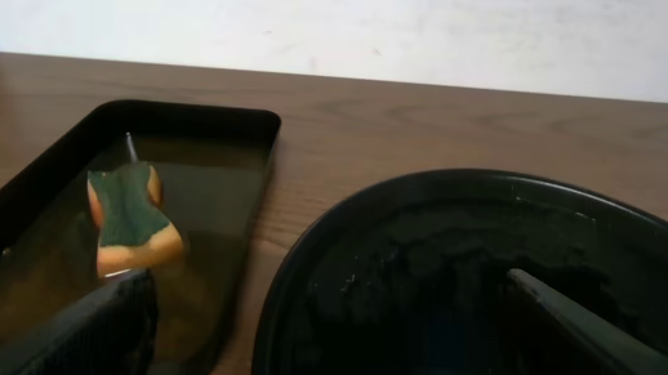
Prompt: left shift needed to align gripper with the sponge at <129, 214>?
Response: Yes.

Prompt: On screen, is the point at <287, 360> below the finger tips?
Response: Yes.

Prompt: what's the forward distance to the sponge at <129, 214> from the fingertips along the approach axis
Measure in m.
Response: 0.181 metres more.

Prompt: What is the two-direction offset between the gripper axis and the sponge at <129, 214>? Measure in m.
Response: Go 0.145 metres left and 0.109 metres down.

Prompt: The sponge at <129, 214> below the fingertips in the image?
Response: No.

